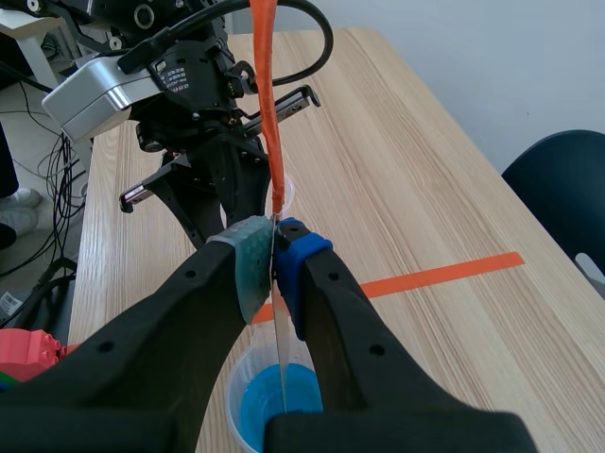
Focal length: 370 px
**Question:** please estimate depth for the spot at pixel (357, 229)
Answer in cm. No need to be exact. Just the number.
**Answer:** 49

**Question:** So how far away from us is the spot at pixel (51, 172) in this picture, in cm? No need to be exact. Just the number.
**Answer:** 154

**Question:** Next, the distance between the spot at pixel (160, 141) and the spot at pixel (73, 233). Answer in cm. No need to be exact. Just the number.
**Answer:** 135

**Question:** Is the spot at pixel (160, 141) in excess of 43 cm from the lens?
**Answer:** No

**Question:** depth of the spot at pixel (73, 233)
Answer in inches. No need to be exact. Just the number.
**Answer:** 52

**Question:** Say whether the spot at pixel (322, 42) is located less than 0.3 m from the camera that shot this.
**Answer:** No

